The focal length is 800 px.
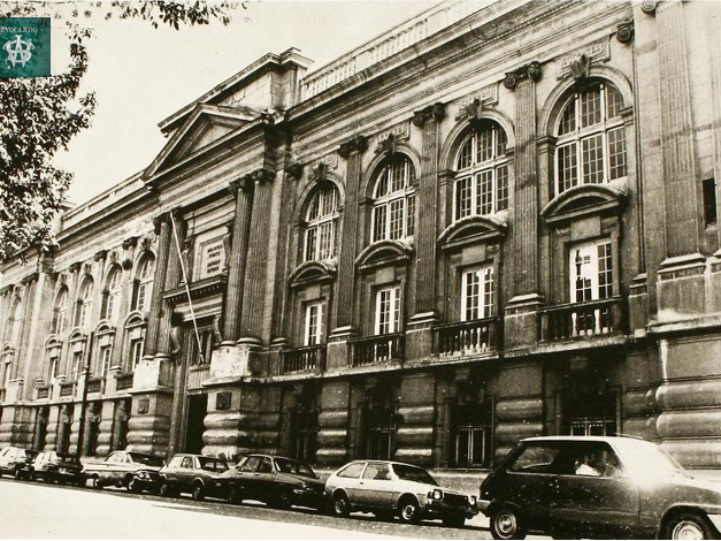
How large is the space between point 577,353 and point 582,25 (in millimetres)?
8683

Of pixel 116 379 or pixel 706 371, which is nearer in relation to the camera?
pixel 706 371

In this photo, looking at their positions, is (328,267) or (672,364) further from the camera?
(328,267)

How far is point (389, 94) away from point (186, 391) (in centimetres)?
1459

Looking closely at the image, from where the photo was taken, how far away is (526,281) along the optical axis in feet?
68.1

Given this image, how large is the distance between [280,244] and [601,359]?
1403 centimetres

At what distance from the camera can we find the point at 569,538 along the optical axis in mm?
11787

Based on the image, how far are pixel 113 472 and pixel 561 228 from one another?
17.5 m

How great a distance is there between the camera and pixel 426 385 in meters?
22.4

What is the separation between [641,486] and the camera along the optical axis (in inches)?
441

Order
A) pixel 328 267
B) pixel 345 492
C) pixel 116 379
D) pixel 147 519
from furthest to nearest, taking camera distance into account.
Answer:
1. pixel 116 379
2. pixel 328 267
3. pixel 345 492
4. pixel 147 519

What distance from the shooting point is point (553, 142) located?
2153 cm

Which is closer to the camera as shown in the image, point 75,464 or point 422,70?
point 422,70

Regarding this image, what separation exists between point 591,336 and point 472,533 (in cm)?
582

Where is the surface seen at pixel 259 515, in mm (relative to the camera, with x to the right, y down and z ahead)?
(-2249, 5429, 17829)

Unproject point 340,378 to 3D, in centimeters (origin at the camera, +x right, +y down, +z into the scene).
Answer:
(-61, 336, 2515)

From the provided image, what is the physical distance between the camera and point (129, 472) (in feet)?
89.5

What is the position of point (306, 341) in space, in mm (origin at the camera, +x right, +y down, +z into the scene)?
(-1890, 2471, 28070)

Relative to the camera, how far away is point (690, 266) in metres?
16.6

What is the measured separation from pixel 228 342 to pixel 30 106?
45.5 ft

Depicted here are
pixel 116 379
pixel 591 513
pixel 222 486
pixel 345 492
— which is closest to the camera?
pixel 591 513

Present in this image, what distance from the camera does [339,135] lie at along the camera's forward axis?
2818 cm

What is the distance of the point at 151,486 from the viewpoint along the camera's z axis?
87.2 ft
